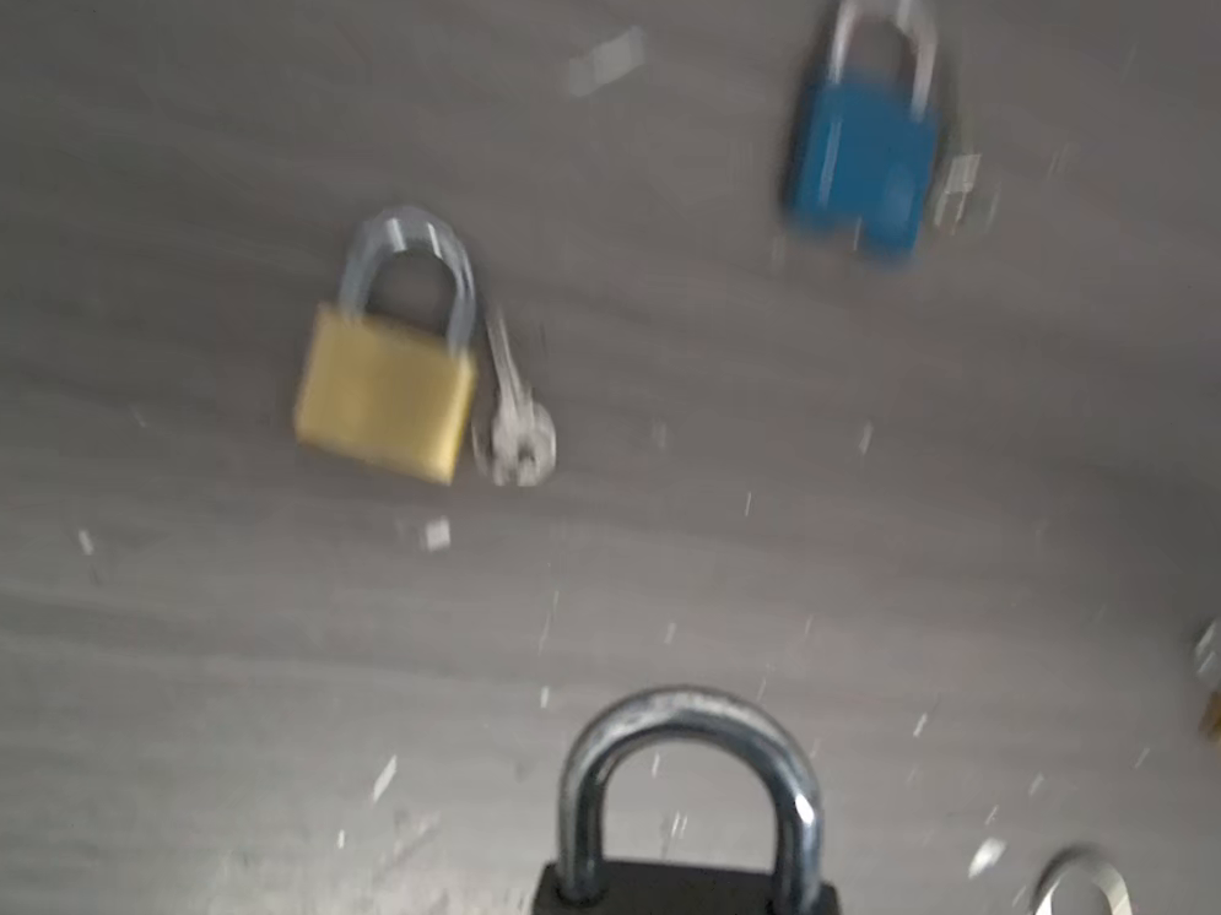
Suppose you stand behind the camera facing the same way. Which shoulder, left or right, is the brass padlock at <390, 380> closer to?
left

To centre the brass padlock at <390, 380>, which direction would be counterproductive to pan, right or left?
right

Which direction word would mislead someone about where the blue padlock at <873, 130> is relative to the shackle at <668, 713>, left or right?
left

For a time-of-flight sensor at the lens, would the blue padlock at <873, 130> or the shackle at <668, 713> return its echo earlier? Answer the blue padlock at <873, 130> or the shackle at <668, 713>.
the shackle

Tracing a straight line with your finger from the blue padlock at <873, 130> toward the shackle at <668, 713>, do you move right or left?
left

